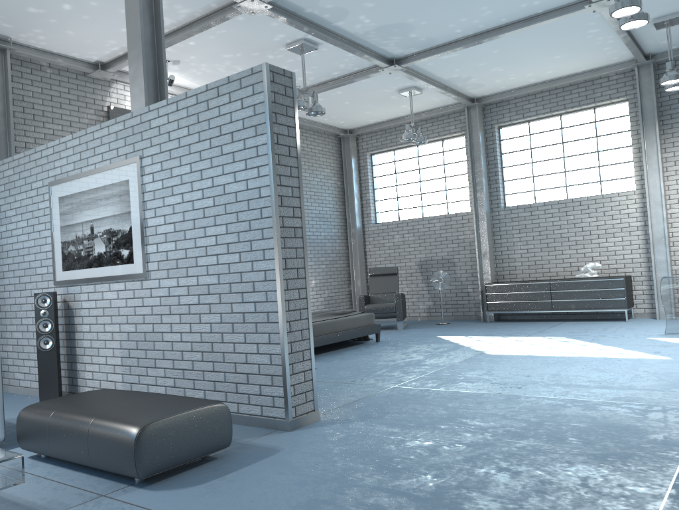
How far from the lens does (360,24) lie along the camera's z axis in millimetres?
7077

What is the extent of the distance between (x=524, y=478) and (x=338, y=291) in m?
9.24

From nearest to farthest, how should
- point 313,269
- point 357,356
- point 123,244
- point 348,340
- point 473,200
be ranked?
point 123,244 < point 357,356 < point 348,340 < point 473,200 < point 313,269

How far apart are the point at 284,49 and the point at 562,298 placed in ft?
18.9

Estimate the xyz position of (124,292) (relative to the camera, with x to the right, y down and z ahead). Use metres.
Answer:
(-1.85, 0.32, 5.04)

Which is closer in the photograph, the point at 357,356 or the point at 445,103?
the point at 357,356

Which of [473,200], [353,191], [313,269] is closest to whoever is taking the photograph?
[473,200]

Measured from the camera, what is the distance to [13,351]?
6.26 meters

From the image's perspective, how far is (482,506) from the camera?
2.50 m

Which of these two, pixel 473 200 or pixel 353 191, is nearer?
pixel 473 200

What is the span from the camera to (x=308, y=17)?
22.3 feet

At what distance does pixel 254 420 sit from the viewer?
162 inches

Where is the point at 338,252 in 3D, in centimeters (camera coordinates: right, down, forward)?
(-2, -6, 1208)

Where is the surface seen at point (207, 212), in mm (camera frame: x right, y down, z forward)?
(-989, -320, 4395)

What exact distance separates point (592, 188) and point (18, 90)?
8.61 m

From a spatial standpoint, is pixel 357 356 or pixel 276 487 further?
pixel 357 356

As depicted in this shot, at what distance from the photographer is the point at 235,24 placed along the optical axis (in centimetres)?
686

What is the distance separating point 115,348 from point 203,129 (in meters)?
2.13

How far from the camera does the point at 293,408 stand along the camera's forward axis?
3.98m

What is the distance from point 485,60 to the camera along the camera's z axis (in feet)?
28.3

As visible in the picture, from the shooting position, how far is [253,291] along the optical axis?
4120mm

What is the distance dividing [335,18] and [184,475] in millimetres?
5478

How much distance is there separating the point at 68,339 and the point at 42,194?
1.47 m
